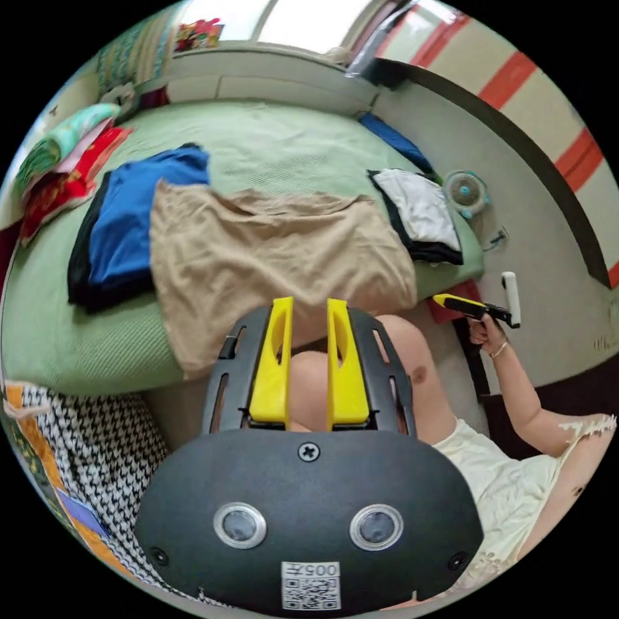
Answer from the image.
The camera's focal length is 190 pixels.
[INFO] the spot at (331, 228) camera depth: 41.8 centimeters.
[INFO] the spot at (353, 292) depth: 38.5 centimeters.
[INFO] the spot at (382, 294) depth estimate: 42.2 centimeters.
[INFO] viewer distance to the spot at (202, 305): 26.5 centimeters.
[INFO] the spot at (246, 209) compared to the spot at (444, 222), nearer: The spot at (246, 209).
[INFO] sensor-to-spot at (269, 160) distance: 45.1 centimeters.
